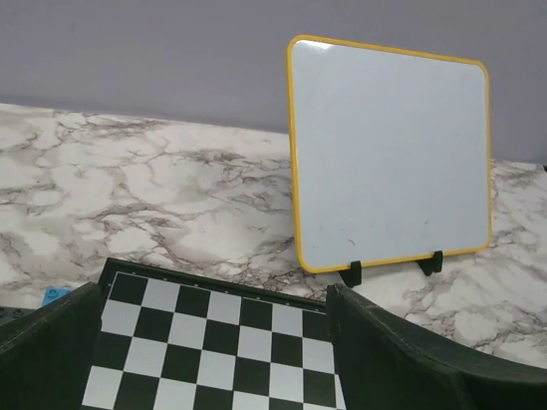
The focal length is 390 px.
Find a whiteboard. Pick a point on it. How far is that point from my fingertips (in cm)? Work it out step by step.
Where the fingertips would meet: pixel (214, 293), depth ≈ 14.9 cm
Whiteboard: pixel (391, 122), depth ≈ 50.5 cm
Ahead = object depth - fingertip depth = 50.5 - 14.9 = 35.6 cm
Right of the fingertips ≈ 21.5 cm
Down from the fingertips ≈ -17.7 cm
Straight-line distance = √(ahead² + right² + down²) = √(35.6² + 21.5² + (-17.7)²) = 45.2 cm
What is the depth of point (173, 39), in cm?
55.0
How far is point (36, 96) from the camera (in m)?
0.597
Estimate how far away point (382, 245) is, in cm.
50.9
